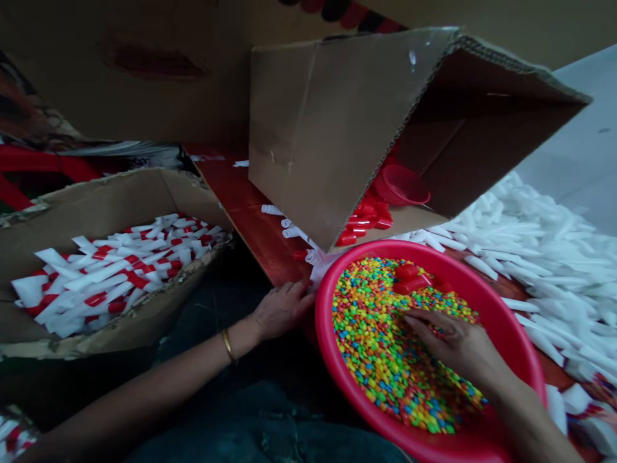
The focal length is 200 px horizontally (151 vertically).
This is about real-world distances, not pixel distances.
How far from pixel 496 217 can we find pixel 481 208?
55 millimetres

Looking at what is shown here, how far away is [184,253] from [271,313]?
1.528ft

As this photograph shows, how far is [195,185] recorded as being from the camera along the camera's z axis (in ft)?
2.082

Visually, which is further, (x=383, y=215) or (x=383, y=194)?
(x=383, y=194)

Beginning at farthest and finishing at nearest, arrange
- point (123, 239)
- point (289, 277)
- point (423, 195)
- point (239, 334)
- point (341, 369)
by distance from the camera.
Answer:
point (123, 239) → point (423, 195) → point (289, 277) → point (239, 334) → point (341, 369)

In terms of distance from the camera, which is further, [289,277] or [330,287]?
[289,277]

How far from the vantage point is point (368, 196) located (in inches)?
18.00

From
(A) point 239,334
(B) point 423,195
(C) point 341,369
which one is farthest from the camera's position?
(B) point 423,195

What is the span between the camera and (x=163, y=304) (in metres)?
0.408

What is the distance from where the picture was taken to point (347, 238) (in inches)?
12.56

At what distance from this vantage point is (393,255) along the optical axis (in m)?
0.411

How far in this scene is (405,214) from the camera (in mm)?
468

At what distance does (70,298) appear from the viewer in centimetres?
41.9

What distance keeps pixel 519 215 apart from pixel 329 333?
0.811m

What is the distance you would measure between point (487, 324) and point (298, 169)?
463mm

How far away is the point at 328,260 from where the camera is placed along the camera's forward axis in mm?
375

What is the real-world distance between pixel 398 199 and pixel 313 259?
0.969 ft

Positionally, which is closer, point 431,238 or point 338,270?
point 338,270

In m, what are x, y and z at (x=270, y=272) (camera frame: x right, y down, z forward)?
(-0.071, 0.102, 0.374)

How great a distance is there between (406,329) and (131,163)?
1553 millimetres

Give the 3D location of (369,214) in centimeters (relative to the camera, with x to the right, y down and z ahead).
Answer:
(11.2, -4.2, 38.3)

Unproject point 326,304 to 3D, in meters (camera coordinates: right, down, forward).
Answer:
(0.021, 0.122, 0.258)

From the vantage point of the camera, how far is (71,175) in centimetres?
68.3
